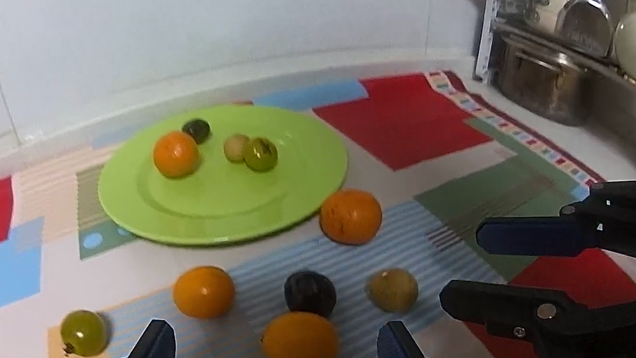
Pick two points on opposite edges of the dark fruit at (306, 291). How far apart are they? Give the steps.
Real size ≈ 3.0 cm
Endpoints: (284, 287), (336, 297)
Size in pixels = √((336 - 284)² + (297 - 287)²) = 53 px
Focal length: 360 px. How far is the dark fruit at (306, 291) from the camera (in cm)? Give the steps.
Depth = focal length · real size / size in pixels = 360 · 3.0 / 53 = 20.4 cm
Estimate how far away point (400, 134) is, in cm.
37.2
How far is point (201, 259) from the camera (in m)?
0.242
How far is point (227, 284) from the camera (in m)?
0.200
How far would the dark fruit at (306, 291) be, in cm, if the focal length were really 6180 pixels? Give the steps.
Depth = focal length · real size / size in pixels = 6180 · 3.0 / 53 = 349.8 cm
